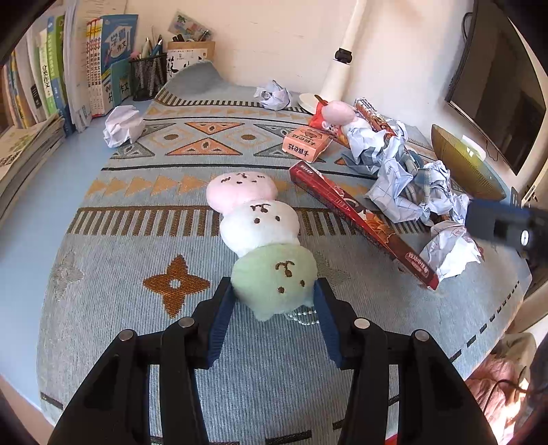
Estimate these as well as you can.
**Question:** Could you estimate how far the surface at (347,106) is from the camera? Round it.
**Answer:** About 22 cm

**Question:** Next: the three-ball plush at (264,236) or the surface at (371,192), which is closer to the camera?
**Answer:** The three-ball plush at (264,236)

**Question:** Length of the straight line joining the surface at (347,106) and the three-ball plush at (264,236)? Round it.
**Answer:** About 21 cm

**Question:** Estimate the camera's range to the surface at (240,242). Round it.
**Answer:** About 12 cm

